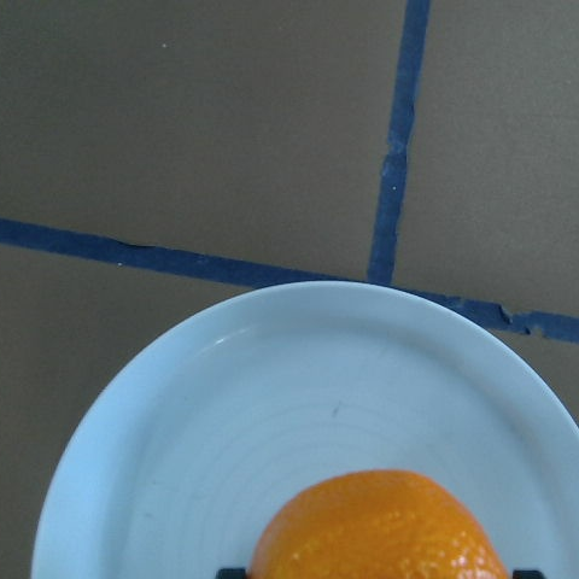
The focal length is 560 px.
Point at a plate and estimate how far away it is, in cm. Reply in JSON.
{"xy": [244, 397], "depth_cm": 21.3}
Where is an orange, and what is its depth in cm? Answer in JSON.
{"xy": [379, 532], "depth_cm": 13.9}
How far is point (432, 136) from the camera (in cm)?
23.7
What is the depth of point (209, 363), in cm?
21.0
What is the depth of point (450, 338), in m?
0.206
